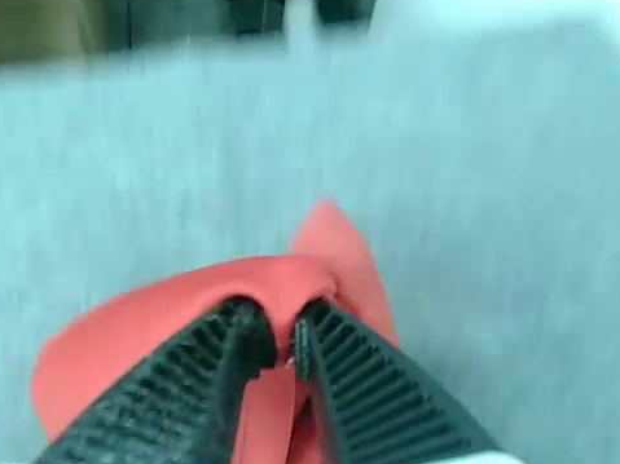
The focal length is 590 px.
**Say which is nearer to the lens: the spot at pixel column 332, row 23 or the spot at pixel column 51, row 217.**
The spot at pixel column 51, row 217.

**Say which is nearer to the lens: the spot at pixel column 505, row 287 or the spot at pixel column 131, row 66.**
The spot at pixel column 505, row 287.

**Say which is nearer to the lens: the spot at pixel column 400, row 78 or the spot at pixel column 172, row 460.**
The spot at pixel column 172, row 460.

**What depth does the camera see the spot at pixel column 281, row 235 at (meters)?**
0.42 meters.

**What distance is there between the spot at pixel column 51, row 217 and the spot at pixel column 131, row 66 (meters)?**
0.15 meters.

